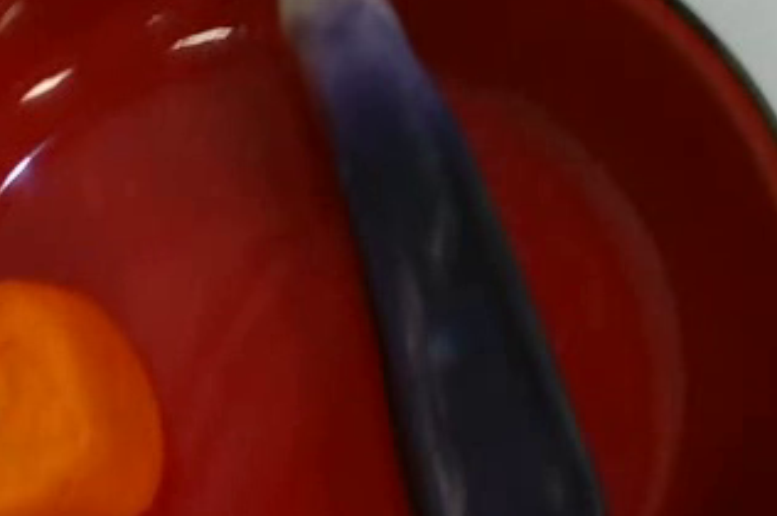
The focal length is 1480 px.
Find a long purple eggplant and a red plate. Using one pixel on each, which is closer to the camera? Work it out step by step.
Long purple eggplant: pixel (458, 342), depth ≈ 31.8 cm
Red plate: pixel (215, 84), depth ≈ 38.8 cm
Comparison: 31.8 < 38.8
Closer: long purple eggplant
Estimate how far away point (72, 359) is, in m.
0.323
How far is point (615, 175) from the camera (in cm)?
35.8
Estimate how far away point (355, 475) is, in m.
0.354
